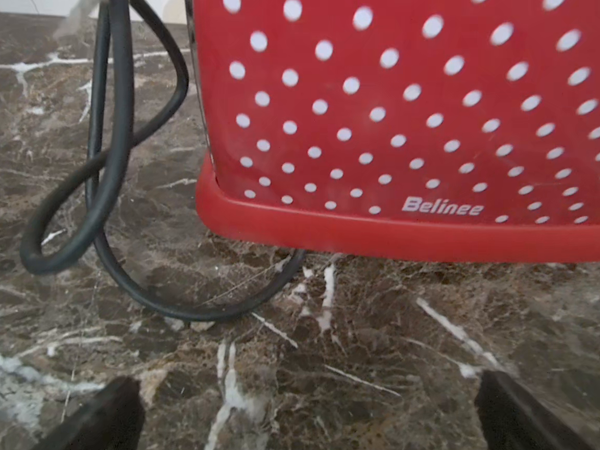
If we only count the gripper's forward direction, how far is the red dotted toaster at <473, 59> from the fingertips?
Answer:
Around 72mm forward.
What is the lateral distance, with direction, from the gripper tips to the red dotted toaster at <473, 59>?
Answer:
My estimate is 58mm to the right.
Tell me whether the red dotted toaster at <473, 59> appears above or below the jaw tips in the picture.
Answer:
In the picture, the red dotted toaster at <473, 59> is above the jaw tips.
